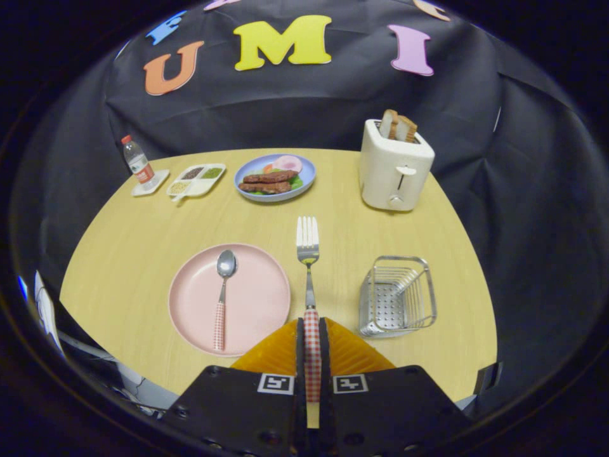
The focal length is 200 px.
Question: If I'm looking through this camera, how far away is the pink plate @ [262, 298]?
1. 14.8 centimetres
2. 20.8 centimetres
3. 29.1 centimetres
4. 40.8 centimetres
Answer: 3

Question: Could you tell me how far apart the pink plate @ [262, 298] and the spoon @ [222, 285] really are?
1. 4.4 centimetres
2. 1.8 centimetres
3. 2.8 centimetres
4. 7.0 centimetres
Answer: 4

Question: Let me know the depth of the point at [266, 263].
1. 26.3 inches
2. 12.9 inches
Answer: 2

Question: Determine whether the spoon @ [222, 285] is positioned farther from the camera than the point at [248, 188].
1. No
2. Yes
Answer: 1

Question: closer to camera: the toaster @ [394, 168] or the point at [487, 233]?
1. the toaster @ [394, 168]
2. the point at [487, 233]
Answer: 1

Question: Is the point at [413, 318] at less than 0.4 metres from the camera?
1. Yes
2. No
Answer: 1

